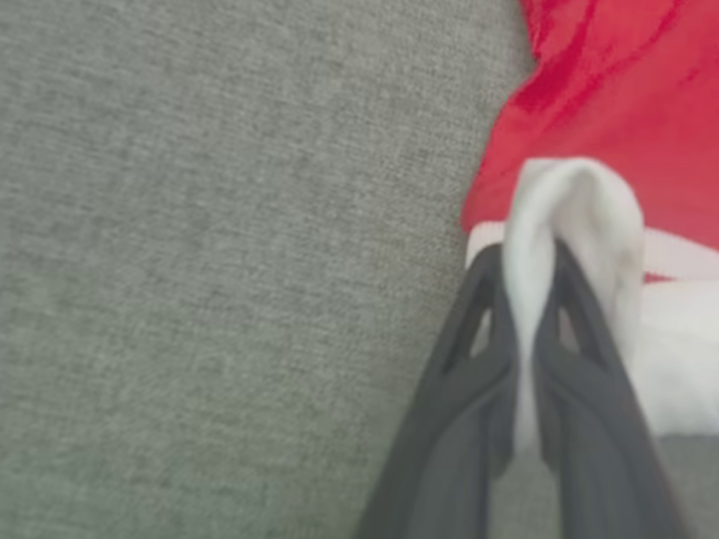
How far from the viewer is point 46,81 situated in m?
0.146

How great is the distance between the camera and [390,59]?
0.153m

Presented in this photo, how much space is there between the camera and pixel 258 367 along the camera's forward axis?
138mm

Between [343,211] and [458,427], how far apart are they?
77mm

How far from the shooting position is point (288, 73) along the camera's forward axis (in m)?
0.150

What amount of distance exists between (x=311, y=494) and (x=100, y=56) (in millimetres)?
92

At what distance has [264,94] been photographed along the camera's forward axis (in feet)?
0.486

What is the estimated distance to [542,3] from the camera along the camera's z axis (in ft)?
0.506

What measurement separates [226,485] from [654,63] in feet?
0.416

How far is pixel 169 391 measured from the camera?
0.136 m

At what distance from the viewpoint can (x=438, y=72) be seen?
15.3 centimetres

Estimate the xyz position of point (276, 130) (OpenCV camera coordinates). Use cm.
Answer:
(-1.6, -2.8, 14.7)

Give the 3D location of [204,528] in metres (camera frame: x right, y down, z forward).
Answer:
(-0.025, 0.043, 0.131)

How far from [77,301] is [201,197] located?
2.7 centimetres

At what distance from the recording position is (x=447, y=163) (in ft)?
0.487

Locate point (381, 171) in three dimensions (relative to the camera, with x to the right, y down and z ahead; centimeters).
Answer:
(0.4, -2.0, 14.7)

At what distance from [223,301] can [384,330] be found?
0.029m

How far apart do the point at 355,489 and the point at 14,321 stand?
0.211 ft
